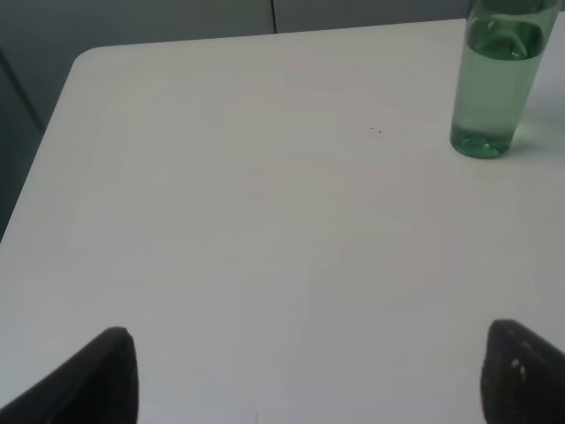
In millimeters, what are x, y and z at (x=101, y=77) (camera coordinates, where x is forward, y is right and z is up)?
(622, -206, 152)

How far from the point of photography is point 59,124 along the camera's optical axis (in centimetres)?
57.4

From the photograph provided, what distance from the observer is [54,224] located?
48.6cm

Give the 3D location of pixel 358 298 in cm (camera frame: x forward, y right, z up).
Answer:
(41.6, 6.0, -6.9)

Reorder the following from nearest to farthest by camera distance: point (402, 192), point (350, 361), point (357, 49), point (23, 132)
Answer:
point (350, 361) → point (402, 192) → point (357, 49) → point (23, 132)

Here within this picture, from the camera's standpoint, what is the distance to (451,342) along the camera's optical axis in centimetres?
38.9

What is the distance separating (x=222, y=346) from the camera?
39.9cm

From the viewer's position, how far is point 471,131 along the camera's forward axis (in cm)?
48.4

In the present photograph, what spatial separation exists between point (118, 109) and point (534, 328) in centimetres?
44.9

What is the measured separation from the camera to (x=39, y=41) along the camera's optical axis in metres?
0.795

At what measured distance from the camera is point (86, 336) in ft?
1.356

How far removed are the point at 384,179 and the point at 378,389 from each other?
19.5 cm

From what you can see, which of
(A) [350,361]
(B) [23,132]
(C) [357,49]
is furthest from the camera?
(B) [23,132]

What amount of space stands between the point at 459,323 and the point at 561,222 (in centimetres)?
13.4

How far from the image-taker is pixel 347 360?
38.5cm

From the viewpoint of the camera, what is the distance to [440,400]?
0.363 meters

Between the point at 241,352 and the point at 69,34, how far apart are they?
60.3 cm

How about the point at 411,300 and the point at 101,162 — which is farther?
the point at 101,162

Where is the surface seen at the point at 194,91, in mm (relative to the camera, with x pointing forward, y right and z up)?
(594, -95, 130)

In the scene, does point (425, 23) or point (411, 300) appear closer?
point (411, 300)

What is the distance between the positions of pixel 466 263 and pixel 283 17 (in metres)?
0.498

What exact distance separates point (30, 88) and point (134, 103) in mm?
362
